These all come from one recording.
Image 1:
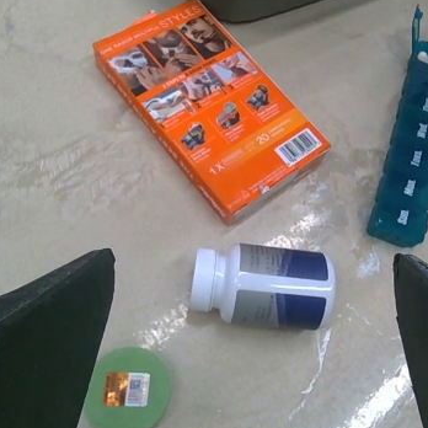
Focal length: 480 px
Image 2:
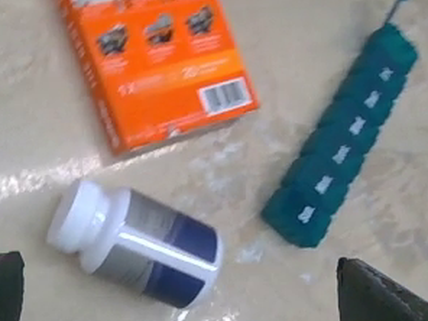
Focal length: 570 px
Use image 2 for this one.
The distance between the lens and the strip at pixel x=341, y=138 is 15.8 in.
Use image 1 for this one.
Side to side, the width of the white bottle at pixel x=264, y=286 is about 1.9 in.
